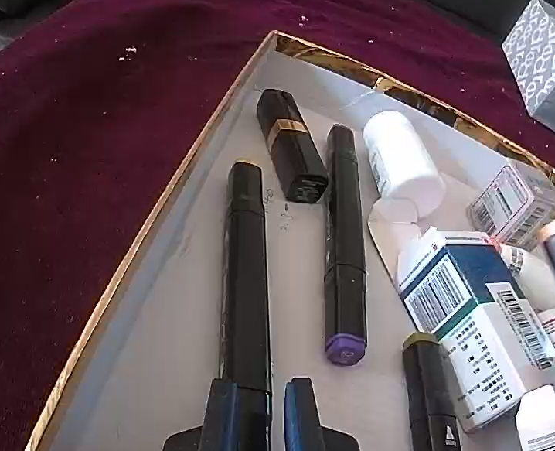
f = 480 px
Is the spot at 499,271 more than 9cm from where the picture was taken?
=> yes
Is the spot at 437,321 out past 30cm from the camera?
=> no
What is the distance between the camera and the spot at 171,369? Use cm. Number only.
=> 14.1
